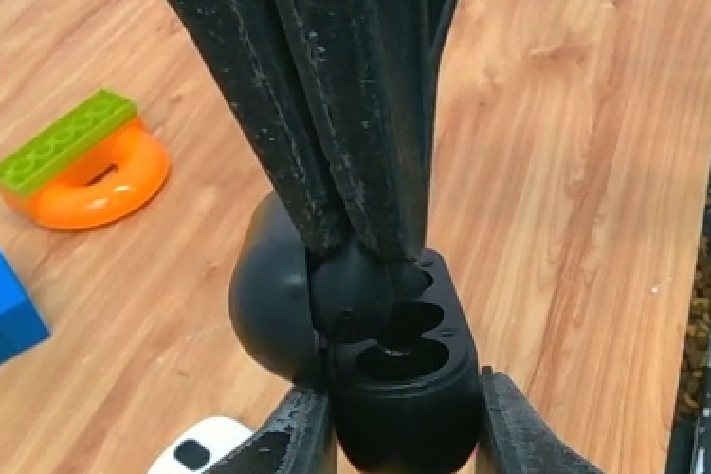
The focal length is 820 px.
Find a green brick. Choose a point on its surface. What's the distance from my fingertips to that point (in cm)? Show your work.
Where the fingertips would meet: at (410, 385), depth ~ 14.9 cm
Green brick: at (82, 127), depth ~ 51.9 cm
Ahead = object depth - fingertip depth = 51.9 - 14.9 = 37.0 cm
Right of the fingertips ~ -21.2 cm
Down from the fingertips ~ -11.9 cm
Distance = sqrt(ahead**2 + right**2 + down**2) = sqrt(37.0**2 + (-21.2)**2 + (-11.9)**2) = 44.3 cm
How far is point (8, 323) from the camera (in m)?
0.42
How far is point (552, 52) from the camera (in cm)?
59.0
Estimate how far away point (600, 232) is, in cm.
46.5
